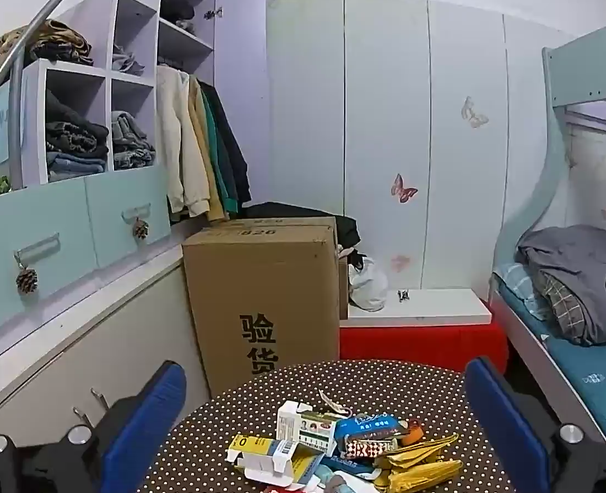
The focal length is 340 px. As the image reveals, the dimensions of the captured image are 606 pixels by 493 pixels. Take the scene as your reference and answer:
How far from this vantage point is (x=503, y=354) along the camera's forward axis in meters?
1.274

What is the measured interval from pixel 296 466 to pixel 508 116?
167.6cm

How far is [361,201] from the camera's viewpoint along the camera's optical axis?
1.572 metres

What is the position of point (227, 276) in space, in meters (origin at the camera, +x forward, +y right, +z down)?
(0.968, -0.221, 0.084)

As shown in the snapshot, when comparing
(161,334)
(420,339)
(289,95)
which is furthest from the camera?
(289,95)

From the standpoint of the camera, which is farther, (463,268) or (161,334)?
(463,268)

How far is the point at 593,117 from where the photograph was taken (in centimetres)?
118.8

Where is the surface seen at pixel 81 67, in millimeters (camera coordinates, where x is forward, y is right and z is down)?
(647, -576, -470)

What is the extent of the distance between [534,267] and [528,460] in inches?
60.21

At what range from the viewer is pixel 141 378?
764 millimetres

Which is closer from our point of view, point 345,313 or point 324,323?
point 324,323

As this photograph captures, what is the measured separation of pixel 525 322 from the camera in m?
1.157

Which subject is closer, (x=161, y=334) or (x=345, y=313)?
(x=161, y=334)

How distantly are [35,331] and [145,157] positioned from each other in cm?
61.5

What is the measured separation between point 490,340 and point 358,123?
3.745ft

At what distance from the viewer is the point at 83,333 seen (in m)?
0.586

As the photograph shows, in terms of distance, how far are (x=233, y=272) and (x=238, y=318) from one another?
0.151 m

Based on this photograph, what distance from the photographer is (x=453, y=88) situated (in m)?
1.358

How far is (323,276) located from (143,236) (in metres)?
0.533

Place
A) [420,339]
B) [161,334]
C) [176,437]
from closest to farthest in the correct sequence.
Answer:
[176,437] → [161,334] → [420,339]

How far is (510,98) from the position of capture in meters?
1.308

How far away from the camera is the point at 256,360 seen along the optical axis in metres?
1.039

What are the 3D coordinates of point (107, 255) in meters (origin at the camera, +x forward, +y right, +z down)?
(0.793, -0.521, 0.016)
